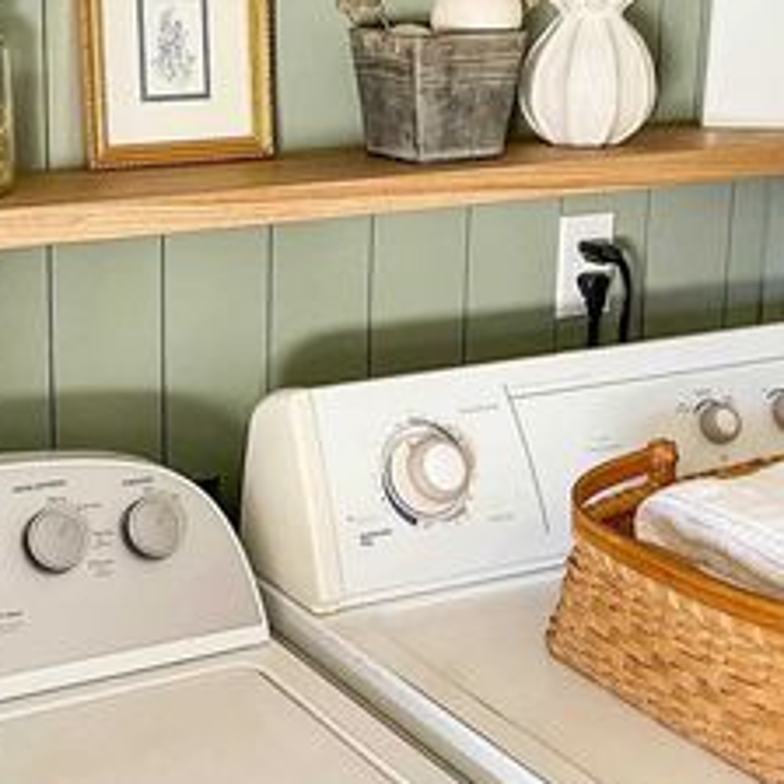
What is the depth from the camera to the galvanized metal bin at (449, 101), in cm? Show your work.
Edge pixels: (352, 61), (523, 61)
Real size across the line of sight ~ 15.8 cm
Apparent size = 523 - 352 = 171 px
Focal length ~ 1620 px
Distance from the camera = focal length * real size / apparent size = 1620 * 15.8 / 171 = 149.7 cm
